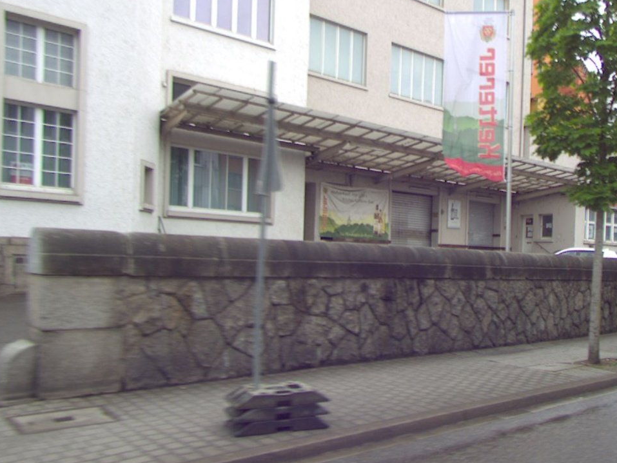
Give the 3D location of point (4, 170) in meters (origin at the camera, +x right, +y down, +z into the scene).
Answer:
(-6.89, -1.32, 15.26)

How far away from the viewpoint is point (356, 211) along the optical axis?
82.6ft

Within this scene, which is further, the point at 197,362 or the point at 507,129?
the point at 507,129

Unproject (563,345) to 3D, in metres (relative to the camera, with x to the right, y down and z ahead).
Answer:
(4.27, 1.83, 10.33)

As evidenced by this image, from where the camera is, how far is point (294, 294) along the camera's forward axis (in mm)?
8029

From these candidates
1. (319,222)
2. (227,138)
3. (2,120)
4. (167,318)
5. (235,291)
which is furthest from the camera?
(319,222)

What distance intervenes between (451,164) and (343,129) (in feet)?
30.6

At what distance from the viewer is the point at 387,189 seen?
85.7 ft

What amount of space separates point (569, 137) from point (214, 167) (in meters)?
13.5

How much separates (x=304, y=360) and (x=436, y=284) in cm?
262

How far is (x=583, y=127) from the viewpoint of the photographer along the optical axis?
28.0ft

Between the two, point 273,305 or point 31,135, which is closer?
point 273,305

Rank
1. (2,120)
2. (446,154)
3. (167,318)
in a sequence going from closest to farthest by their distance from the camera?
(167,318)
(446,154)
(2,120)

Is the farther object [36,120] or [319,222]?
[319,222]

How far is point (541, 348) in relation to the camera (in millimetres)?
10152

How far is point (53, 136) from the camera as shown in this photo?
1607 cm

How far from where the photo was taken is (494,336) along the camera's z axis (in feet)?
33.9

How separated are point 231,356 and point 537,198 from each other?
26078mm

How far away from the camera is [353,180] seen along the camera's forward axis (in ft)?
82.0

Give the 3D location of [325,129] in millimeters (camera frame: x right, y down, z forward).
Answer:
(571, -3046, 20112)

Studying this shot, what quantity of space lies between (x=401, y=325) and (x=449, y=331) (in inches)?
41.3

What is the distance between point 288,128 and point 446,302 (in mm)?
10882

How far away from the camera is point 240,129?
65.4 ft
